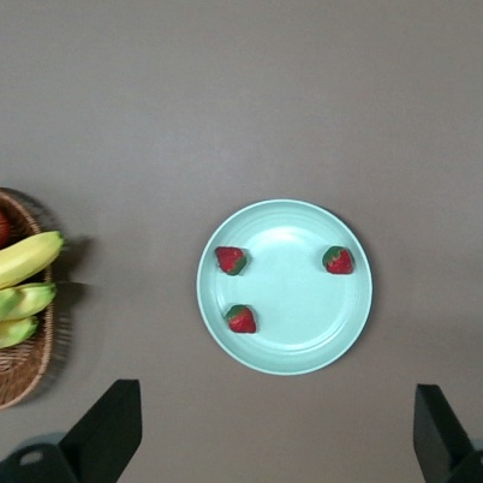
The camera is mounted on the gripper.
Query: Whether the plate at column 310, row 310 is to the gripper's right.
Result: Yes.
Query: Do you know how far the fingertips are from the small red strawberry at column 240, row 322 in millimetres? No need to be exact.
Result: 370
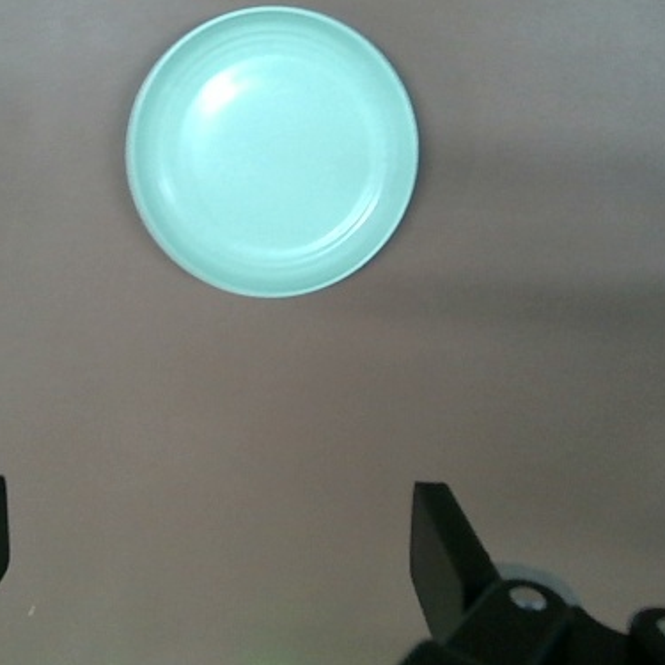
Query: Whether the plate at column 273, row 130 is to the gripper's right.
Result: Yes.
